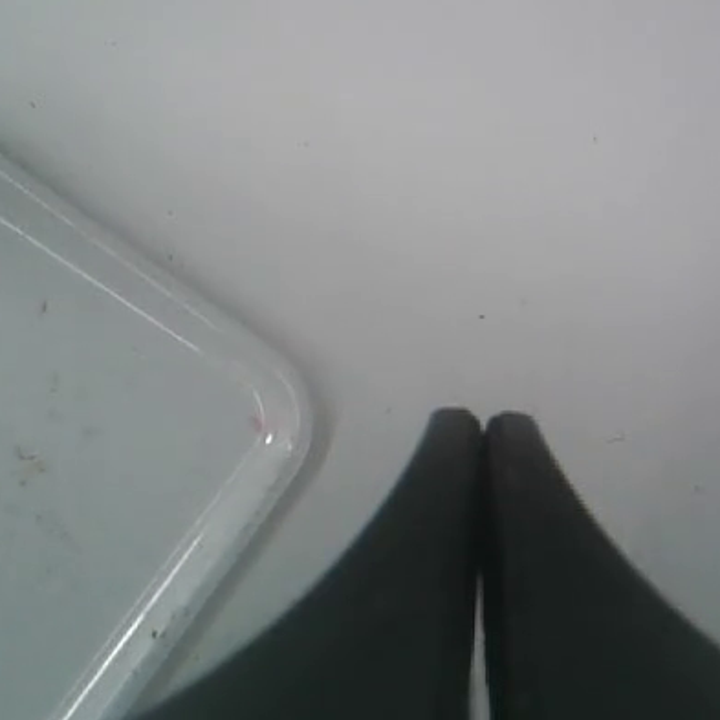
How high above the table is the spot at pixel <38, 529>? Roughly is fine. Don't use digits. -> zero centimetres
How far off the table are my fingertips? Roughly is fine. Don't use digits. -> twenty-three centimetres
